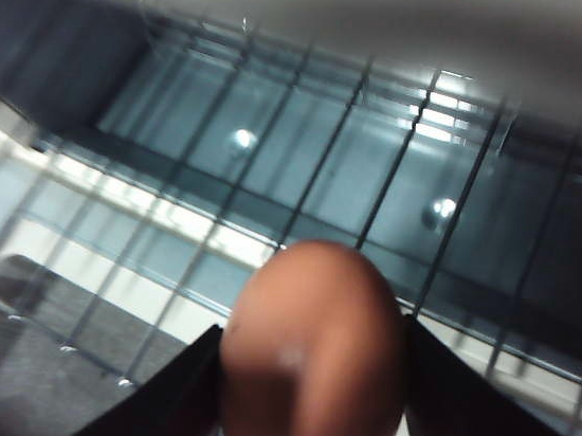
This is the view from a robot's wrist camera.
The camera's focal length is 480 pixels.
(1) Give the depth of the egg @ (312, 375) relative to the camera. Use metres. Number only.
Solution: 0.089
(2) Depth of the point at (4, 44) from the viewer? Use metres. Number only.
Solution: 0.195
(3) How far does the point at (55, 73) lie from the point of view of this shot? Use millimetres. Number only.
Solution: 220
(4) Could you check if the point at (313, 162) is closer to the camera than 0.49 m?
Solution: yes
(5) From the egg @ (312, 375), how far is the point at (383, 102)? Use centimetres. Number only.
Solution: 16.6
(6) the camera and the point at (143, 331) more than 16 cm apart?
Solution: yes
